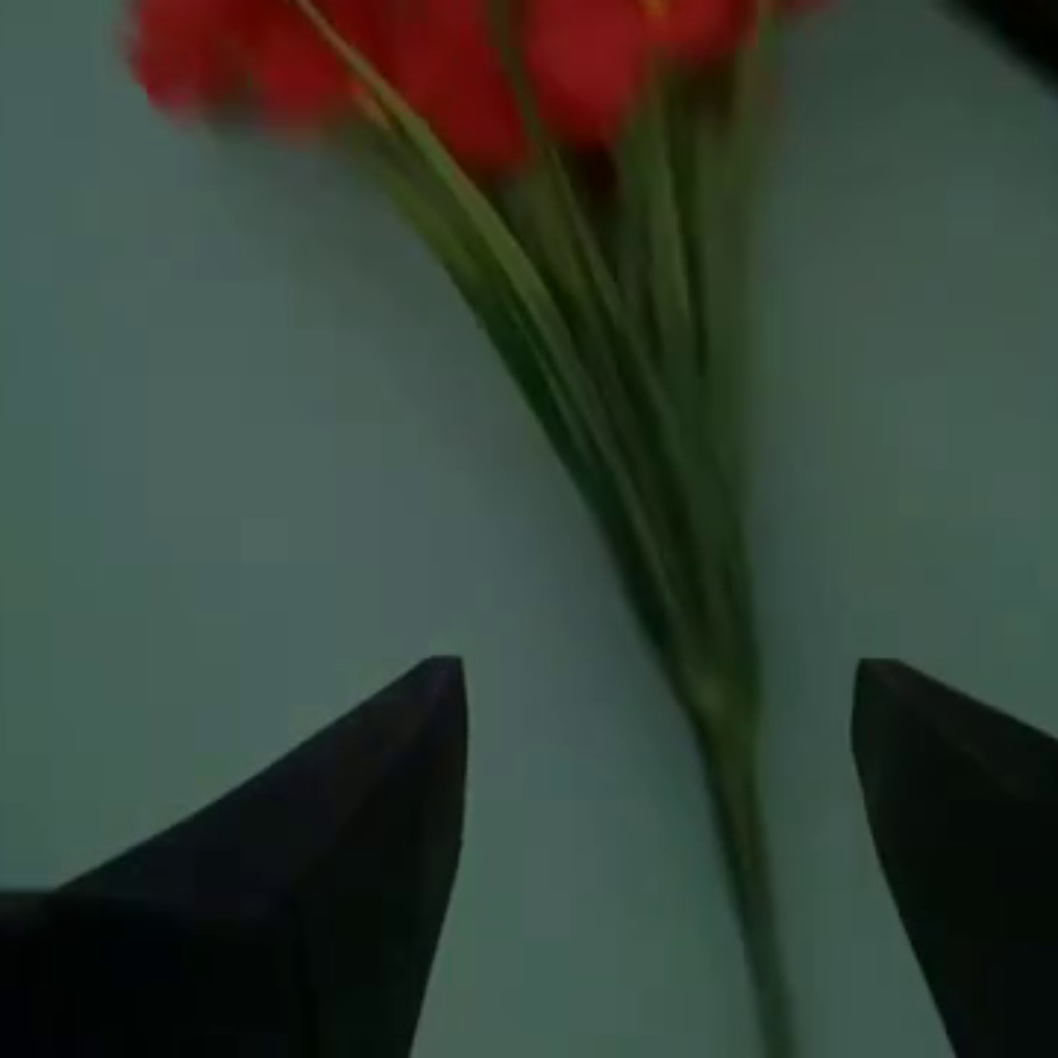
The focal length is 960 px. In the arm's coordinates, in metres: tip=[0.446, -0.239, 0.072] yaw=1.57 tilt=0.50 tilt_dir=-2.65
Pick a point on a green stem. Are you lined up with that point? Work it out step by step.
Green stem: pixel (724, 771)
Going straight down, the gripper lands at: (726, 667)
Offset right in the picture ≈ 0.000 m
Offset up in the picture ≈ -0.018 m
Picture right, in the arm's axes = (cos(yaw), sin(yaw)) = (cos(1.57), sin(1.57)) = (0.001, 1.000)
Picture up, in the arm's axes = (-sin(yaw), cos(yaw)) = (-1.000, 0.001)
Move = offset right × picture right + offset up × picture up = 0.000 × (0.001, 1.000) + (-0.018) × (-1.000, 0.001) = (0.018, 0.000) m
Target = tip + move = (0.446, -0.239) + (0.018, 0.000) = (0.464, -0.239) m
Length of the move = √(0.018² + 0.000²) = 0.018 m
Lined up (within 0.02 m)? 0.018 < 0.02, so yes
